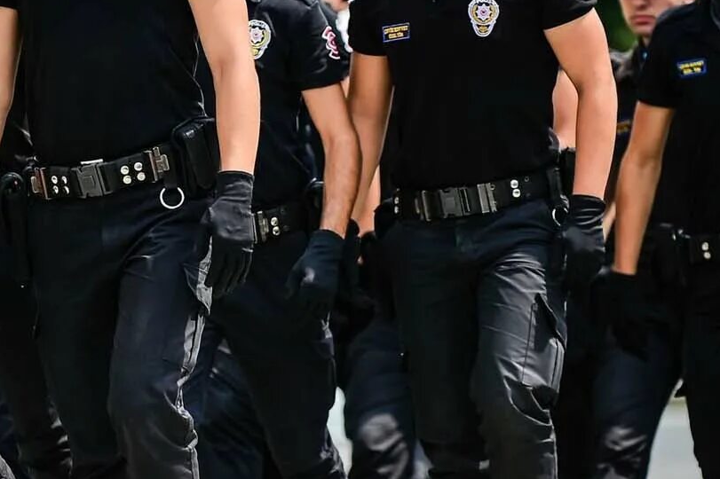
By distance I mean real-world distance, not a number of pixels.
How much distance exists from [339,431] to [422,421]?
9432 millimetres

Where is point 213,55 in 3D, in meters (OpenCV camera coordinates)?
(-0.35, -0.45, 13.88)

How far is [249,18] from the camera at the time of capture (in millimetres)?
16339

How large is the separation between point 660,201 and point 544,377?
361 cm

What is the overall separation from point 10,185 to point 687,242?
3895 mm

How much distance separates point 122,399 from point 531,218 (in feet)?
6.74

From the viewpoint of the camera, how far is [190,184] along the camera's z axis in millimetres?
13934

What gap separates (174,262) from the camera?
45.4 ft

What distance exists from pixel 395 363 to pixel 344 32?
2.01 metres

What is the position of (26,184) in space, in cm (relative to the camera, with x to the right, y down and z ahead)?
(-83, -14, 1420)

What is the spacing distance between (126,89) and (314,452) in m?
2.90

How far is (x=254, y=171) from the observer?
1590 cm

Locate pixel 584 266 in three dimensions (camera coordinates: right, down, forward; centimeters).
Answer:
(60, 7, 1529)

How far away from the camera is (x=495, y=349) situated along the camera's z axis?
15.1 metres

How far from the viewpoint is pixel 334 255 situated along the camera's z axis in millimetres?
15321

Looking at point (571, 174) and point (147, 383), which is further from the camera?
point (571, 174)

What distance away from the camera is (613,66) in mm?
19801

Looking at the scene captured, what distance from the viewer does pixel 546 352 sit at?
15248mm

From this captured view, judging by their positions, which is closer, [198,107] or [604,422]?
[198,107]

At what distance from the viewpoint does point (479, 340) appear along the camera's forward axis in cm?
1538
